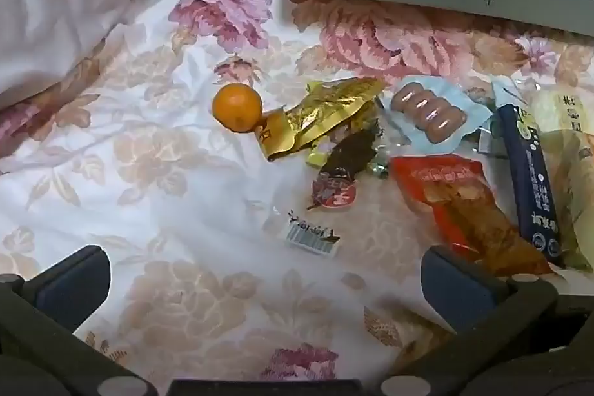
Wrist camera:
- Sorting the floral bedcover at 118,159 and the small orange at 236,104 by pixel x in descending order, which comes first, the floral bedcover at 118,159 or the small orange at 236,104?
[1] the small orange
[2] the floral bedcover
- [1]
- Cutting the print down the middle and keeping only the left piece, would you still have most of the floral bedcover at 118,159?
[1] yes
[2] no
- [1]
